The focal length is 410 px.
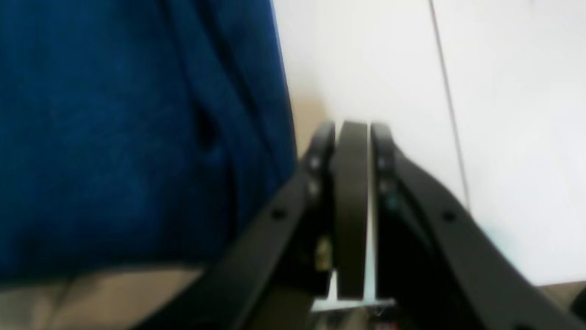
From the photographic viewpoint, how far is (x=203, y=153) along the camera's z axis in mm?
194

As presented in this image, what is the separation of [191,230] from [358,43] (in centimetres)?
11.3

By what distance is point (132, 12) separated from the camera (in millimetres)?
198

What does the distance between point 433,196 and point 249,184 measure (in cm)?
11.1

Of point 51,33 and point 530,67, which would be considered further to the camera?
point 51,33

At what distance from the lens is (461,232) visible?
73mm

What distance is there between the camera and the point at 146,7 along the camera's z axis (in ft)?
0.643

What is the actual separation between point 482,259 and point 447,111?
0.110 metres

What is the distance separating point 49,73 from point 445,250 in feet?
0.672

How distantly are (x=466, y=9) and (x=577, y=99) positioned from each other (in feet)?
0.186

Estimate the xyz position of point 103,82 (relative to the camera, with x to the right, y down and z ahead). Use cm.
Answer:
(-8.3, -3.7, 20.1)

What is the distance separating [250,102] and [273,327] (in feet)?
0.420

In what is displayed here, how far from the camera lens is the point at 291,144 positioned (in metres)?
0.183

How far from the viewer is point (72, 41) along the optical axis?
205mm

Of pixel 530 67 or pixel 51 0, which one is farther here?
pixel 51 0

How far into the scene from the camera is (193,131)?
19.5 centimetres

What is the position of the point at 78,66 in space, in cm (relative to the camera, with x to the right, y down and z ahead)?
(-9.5, -4.4, 20.5)

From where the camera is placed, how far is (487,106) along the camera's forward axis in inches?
6.21

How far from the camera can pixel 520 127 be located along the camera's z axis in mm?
154

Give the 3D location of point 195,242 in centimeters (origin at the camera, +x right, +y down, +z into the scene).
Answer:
(-4.4, 3.7, 19.9)

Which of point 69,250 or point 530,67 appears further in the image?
point 69,250
